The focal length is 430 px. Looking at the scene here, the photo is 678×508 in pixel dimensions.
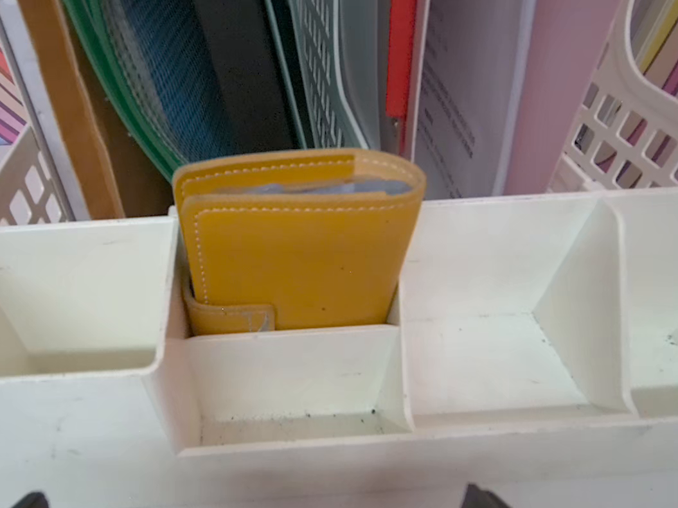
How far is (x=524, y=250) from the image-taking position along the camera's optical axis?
195 mm

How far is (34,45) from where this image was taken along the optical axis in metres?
0.13

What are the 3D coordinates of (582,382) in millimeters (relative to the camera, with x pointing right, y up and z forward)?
(100, -51, 200)

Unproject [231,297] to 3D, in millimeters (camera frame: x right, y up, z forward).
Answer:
(-41, -15, 155)

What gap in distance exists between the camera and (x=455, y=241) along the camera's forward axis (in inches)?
7.29

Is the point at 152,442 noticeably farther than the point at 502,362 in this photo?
No

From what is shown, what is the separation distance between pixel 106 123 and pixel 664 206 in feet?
0.73

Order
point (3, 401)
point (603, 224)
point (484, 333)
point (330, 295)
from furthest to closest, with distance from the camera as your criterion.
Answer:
1. point (484, 333)
2. point (603, 224)
3. point (330, 295)
4. point (3, 401)

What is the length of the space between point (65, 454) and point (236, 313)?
0.07 metres

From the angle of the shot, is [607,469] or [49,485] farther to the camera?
[607,469]

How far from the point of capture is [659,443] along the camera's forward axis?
186 mm

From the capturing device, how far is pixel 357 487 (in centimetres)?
17.5

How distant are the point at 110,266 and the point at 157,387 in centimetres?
6.3

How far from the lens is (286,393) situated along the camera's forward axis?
18.0 cm

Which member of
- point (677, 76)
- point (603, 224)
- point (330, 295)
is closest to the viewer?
point (330, 295)

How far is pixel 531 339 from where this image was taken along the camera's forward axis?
216 millimetres

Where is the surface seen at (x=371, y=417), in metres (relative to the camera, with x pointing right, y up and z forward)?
(0.013, -0.068, 0.195)

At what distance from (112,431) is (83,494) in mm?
44

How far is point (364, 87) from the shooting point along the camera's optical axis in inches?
6.45

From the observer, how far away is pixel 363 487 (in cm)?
17.6

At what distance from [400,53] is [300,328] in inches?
3.87

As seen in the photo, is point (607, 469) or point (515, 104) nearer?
point (515, 104)

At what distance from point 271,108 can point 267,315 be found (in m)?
0.07
